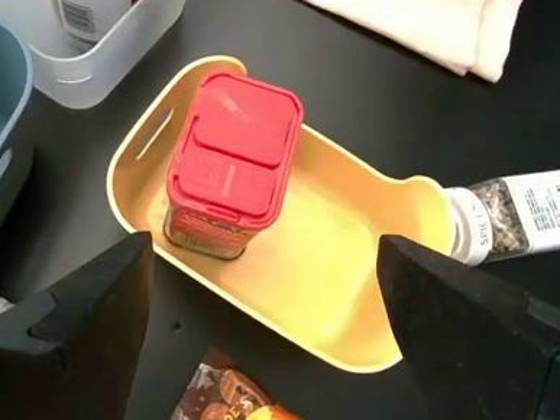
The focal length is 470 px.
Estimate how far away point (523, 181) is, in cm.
25.7
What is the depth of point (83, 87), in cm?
24.7
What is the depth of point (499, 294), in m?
0.07
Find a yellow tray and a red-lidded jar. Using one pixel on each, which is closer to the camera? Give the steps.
Yellow tray: pixel (300, 281), depth ≈ 26.2 cm
Red-lidded jar: pixel (235, 147), depth ≈ 19.5 cm
Compare the depths: 19.5 < 26.2
Answer: red-lidded jar
